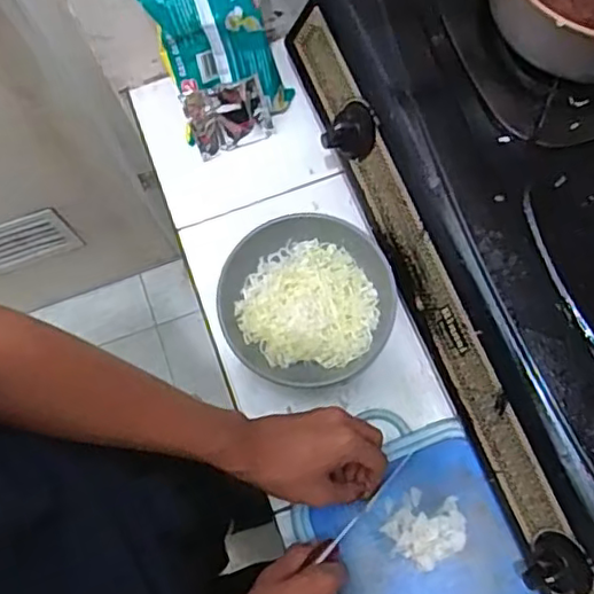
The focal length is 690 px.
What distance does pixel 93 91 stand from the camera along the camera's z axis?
0.875 metres

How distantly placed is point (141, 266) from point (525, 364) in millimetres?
1054

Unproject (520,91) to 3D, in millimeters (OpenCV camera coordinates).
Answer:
(195, -180, 598)

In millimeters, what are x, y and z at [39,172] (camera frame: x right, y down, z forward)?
(-371, -179, 1000)

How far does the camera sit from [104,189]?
3.618 feet

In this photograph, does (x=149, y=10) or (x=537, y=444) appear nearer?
(x=537, y=444)

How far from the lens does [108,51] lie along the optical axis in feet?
2.222

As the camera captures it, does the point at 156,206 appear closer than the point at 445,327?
No

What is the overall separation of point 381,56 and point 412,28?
3.7 cm

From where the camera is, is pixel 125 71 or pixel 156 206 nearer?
pixel 125 71

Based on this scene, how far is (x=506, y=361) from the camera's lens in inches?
22.16

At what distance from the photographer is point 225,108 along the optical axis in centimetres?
69.1

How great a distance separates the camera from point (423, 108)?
619 millimetres

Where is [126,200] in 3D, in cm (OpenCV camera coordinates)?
(-28.5, -16.2, 116.0)

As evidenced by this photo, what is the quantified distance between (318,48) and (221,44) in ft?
0.309

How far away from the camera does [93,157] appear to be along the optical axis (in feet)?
3.337

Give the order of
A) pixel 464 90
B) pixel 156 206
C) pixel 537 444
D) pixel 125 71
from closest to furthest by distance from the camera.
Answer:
pixel 537 444 → pixel 464 90 → pixel 125 71 → pixel 156 206

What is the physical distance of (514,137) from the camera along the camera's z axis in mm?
590

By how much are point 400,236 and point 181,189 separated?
0.992 feet

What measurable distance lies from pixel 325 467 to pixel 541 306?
0.719 ft

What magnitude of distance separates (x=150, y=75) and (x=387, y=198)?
300mm

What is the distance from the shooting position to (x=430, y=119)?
614mm

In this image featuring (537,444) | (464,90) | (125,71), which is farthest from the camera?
(125,71)
